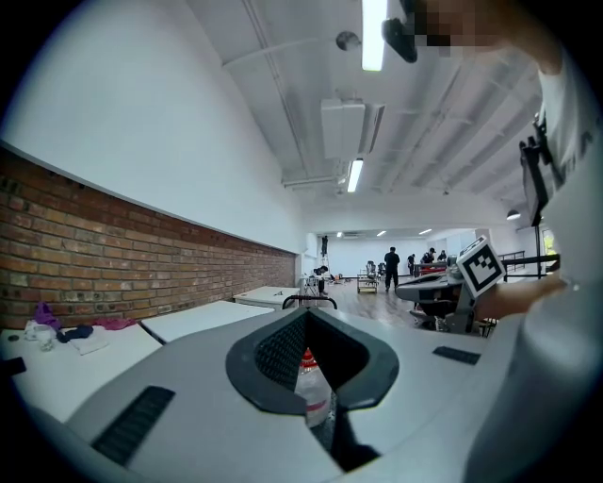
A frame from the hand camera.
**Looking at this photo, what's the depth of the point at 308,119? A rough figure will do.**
approximately 178 cm

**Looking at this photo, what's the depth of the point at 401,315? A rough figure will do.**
approximately 234 cm

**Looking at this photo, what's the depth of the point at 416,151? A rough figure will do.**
approximately 213 cm

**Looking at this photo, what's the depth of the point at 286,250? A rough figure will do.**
approximately 295 cm

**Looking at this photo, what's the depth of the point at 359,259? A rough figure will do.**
approximately 543 cm

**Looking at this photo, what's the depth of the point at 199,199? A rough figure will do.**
approximately 92 cm

